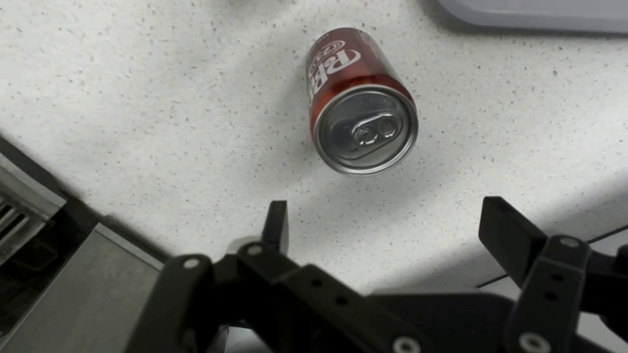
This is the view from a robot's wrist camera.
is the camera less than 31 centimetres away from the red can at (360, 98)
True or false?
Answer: True.
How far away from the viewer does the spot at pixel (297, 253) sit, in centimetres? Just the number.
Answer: 38.6
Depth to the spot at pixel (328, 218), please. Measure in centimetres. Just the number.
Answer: 35.9
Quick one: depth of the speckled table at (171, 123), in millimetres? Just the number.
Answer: 289
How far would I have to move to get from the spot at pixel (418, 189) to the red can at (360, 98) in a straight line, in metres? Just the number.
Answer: 0.192
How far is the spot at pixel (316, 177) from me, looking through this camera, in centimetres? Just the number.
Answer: 32.8
